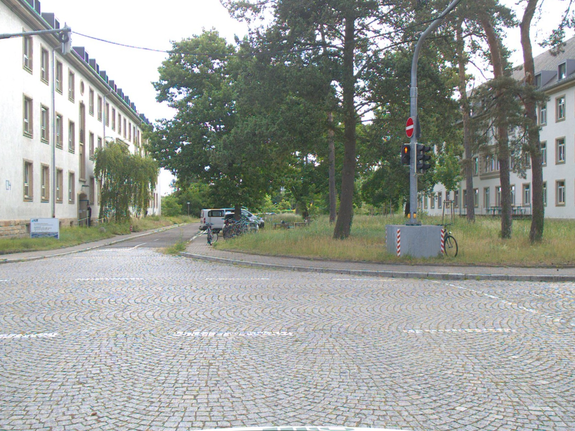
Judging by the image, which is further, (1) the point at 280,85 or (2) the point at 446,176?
(2) the point at 446,176

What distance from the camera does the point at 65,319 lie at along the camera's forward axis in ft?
27.3

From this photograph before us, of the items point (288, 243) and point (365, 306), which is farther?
point (288, 243)

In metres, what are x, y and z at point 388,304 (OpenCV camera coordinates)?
(1.69, 1.42, 9.73)

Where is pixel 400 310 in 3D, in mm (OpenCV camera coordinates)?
(1753, 1414, 9081)

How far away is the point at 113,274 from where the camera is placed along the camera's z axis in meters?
14.8

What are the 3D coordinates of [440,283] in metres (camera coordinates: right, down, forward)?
(3.44, 1.44, 13.06)

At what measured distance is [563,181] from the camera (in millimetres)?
50268

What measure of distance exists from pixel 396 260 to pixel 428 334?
987cm

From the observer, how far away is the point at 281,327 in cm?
784

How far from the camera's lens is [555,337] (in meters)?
7.24

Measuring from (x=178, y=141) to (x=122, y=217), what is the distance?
1182 cm

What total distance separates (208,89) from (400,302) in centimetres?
2832

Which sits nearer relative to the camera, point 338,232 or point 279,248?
point 279,248

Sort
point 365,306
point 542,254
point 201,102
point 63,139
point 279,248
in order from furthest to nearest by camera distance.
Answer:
point 63,139
point 201,102
point 279,248
point 542,254
point 365,306

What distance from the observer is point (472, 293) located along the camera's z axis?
11018 millimetres

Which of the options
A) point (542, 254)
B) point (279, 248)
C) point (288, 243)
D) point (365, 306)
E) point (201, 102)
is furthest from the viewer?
point (201, 102)

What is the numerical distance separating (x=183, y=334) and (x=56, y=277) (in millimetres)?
7533

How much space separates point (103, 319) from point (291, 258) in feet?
36.2

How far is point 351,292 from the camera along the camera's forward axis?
1105 cm

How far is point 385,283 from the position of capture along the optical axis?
12.6 metres

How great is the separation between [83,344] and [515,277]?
11.2 meters

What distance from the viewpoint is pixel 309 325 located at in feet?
26.3
